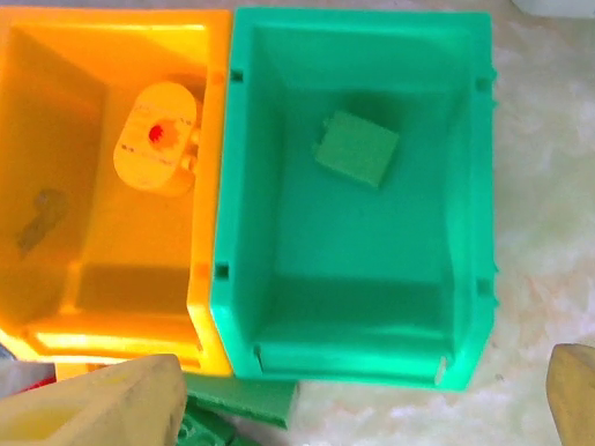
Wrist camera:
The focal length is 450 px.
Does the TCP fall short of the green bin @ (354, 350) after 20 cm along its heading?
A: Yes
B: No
B
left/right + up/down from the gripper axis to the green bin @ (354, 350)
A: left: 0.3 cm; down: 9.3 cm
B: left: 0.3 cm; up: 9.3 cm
A
